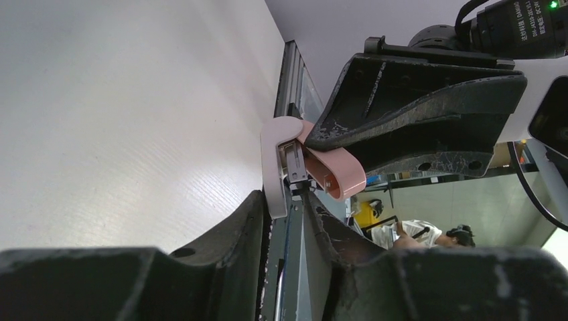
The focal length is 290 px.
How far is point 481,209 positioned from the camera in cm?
410.5

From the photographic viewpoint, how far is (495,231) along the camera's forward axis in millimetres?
4091

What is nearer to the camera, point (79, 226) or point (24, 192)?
point (24, 192)

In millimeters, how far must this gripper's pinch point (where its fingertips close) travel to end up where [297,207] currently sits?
423

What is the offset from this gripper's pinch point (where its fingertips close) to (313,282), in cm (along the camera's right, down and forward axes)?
(1.1, 2.1, -5.6)

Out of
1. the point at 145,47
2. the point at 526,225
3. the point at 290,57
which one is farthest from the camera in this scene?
the point at 526,225

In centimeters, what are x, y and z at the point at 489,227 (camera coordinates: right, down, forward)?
(291.5, 93.0, 411.2)

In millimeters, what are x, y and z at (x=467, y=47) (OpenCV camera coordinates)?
(146, -94, 231)

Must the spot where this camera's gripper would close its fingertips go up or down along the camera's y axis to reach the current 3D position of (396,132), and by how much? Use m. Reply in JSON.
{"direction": "up", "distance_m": 0.038}

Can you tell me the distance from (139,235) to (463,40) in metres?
0.316

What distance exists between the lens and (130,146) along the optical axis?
0.817ft

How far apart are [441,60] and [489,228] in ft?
16.201

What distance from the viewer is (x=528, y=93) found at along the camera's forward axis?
0.589 ft

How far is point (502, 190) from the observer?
398.1cm

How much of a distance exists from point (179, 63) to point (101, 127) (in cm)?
13.2

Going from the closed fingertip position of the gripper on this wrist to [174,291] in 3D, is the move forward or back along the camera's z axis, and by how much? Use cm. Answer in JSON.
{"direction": "back", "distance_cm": 10.9}

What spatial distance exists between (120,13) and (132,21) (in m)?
0.013

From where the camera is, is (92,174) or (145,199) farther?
(145,199)

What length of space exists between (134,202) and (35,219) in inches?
2.82

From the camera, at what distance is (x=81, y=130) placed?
0.213m

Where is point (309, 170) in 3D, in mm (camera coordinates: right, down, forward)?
(13, 4, 165)

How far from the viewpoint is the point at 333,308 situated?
2.44 inches

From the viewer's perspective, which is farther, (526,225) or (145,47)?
(526,225)

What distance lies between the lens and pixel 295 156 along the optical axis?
0.528ft

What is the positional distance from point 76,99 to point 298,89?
54.3cm

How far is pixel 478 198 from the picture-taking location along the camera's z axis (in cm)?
409.8

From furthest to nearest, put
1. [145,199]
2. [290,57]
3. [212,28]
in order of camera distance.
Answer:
[290,57]
[212,28]
[145,199]
